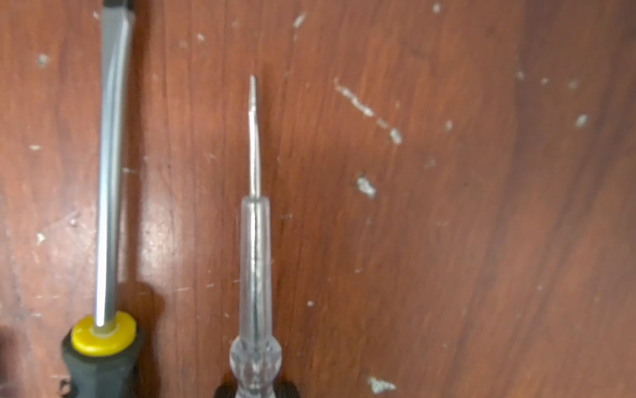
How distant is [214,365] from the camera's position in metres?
0.08

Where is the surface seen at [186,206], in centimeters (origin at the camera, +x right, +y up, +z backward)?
(-3.1, -0.2, -7.1)

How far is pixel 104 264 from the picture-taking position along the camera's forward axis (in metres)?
0.07

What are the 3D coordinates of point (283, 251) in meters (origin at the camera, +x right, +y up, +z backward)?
(-0.009, -0.012, -0.078)

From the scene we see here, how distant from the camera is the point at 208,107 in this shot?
0.07 metres

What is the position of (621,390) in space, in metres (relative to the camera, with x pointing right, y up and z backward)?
(0.084, -0.051, -0.107)

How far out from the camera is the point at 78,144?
64 mm

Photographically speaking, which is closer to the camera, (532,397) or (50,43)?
(50,43)

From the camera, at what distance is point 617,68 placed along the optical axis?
0.263 feet

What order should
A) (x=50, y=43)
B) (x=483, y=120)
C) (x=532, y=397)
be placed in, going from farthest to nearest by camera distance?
(x=532, y=397) > (x=483, y=120) > (x=50, y=43)

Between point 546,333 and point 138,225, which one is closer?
point 138,225

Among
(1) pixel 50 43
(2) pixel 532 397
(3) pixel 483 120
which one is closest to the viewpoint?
(1) pixel 50 43

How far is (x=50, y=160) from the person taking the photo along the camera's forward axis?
0.208ft

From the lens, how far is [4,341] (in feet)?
0.24

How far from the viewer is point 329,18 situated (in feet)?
0.22

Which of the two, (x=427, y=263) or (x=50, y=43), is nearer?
(x=50, y=43)

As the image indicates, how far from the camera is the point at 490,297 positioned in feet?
0.30

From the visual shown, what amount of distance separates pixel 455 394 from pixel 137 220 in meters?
0.10

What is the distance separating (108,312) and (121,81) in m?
0.05

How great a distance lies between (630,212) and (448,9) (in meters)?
0.06

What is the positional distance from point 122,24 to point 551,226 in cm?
10.2

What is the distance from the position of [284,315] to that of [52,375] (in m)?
0.07

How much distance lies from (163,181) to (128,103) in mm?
17
